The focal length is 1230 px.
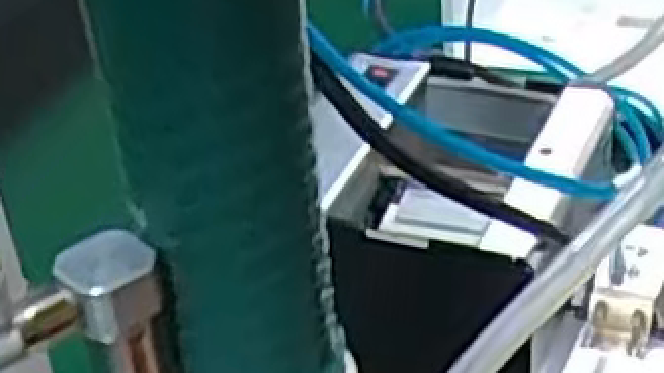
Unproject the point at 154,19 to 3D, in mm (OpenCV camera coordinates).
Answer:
(-28, -27, 200)

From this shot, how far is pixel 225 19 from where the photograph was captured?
0.202 metres

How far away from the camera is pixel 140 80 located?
0.673 ft

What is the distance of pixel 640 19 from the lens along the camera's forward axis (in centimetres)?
84.3

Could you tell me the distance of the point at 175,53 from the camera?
0.205 meters

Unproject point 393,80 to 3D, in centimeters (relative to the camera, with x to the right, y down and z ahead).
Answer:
(2.8, -4.7, 54.9)

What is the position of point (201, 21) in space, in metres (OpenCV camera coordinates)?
(-0.021, -0.027, 0.202)

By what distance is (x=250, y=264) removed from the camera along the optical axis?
0.738 ft

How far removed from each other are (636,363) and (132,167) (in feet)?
1.120

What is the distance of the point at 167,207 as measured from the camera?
0.217m

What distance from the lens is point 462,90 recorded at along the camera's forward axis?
548 millimetres

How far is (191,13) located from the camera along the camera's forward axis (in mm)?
201

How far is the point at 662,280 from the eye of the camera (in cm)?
49.5

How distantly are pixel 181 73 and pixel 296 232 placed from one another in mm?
37
